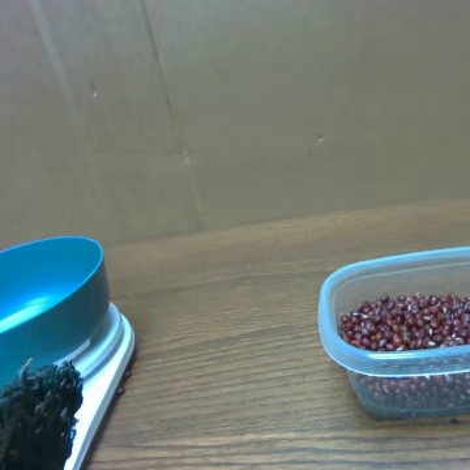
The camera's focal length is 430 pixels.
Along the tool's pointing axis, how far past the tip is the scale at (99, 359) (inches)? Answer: approximately 8 in
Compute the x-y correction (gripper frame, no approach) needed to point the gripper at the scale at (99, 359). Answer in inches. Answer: 6 in left, 7 in down
